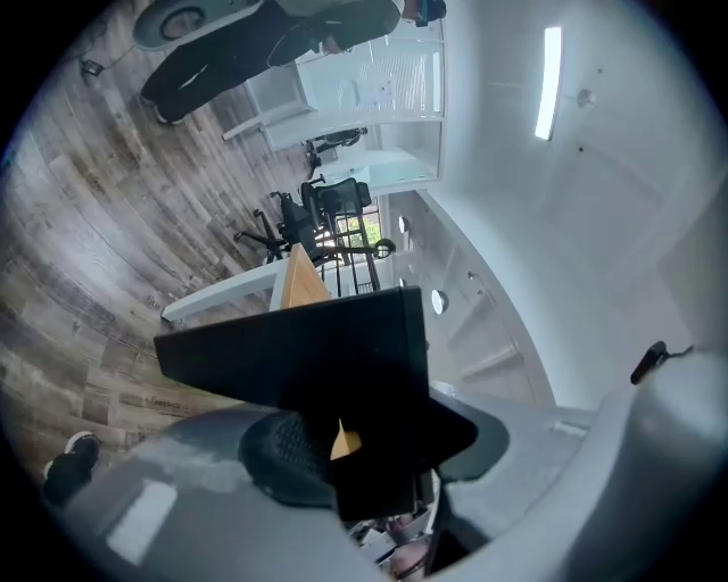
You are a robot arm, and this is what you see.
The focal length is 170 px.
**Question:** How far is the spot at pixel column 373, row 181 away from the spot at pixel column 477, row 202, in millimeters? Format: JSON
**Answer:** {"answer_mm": 1660}

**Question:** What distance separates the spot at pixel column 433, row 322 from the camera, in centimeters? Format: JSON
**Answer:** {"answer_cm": 597.0}

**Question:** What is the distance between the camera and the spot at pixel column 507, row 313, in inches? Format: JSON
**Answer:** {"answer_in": 52.3}

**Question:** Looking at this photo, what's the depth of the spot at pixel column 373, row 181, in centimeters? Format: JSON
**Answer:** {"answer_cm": 244.0}

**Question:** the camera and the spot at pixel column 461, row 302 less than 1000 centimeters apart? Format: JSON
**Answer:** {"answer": true}

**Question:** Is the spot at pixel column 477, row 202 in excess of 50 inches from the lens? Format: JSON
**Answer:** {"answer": true}

